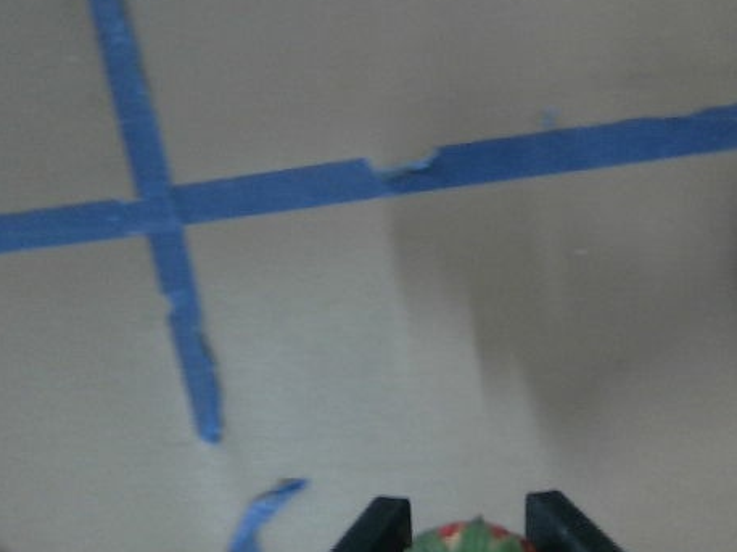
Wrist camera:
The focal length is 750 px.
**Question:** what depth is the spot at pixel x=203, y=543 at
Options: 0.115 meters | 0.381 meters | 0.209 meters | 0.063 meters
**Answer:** 0.209 meters

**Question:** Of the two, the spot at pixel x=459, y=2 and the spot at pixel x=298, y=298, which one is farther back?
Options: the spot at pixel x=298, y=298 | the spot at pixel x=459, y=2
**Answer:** the spot at pixel x=298, y=298

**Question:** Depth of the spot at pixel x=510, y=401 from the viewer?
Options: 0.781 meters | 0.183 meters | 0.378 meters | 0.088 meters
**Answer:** 0.183 meters

